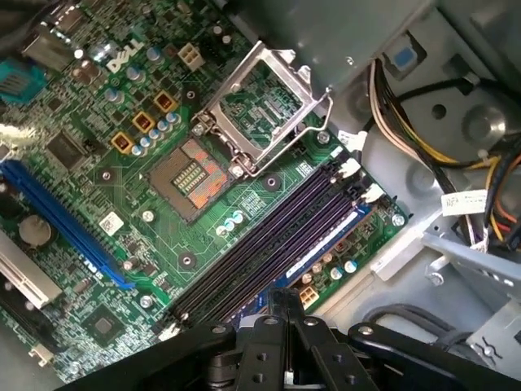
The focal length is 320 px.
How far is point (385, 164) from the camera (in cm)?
21.7
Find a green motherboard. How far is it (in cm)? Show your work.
Position in the image: (159, 199)
Edges: (36, 97), (213, 263)
Span in pixels = √((213 - 36)² + (263 - 97)²) = 243 px
Actual span ≈ 15.6 cm
Depth = focal length × actual span / span in pixels = 320 × 15.6 / 243 = 20.5 cm
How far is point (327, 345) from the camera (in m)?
0.095
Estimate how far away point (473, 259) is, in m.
0.160
